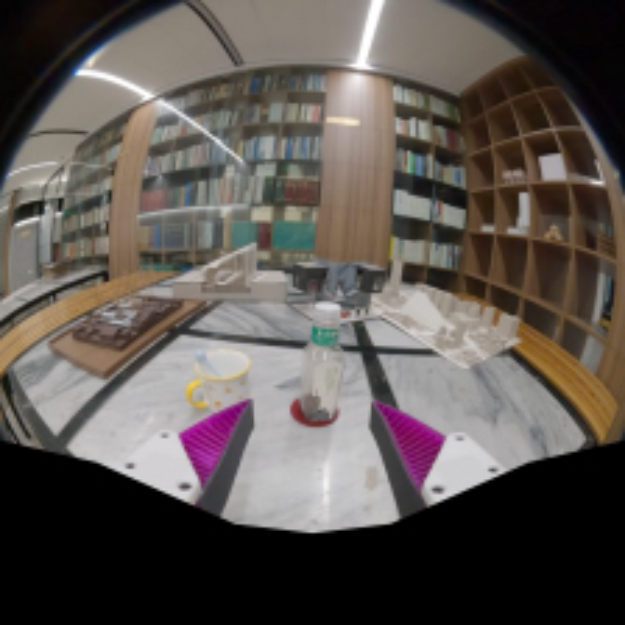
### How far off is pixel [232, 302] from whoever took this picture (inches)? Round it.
41 inches from the camera.

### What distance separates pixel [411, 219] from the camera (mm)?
2371 millimeters or so.

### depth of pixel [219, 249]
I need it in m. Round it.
Maybe 2.46 meters.

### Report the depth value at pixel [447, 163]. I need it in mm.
Roughly 2341 millimeters from the viewpoint.

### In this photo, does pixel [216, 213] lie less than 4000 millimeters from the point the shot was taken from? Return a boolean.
true

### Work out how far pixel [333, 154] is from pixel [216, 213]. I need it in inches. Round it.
Roughly 54 inches in a straight line.

